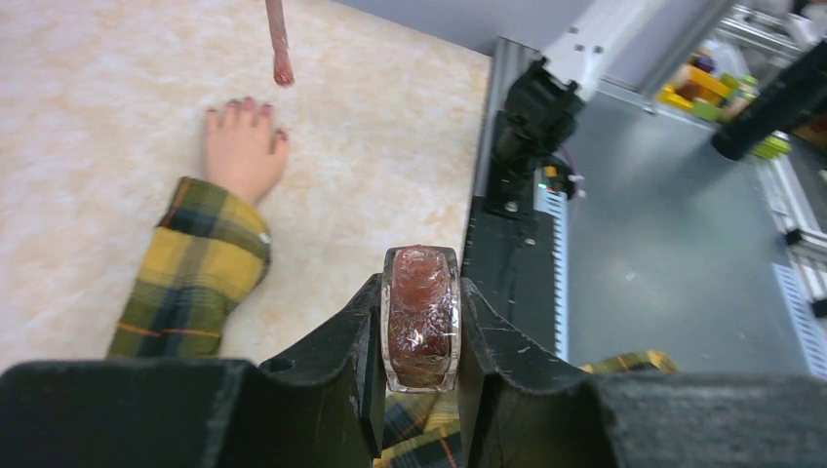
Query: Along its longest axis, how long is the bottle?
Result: ~39 mm
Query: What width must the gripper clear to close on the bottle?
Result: ~20 mm
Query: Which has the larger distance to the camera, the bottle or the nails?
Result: the nails
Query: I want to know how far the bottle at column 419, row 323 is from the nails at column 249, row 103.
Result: ~486 mm
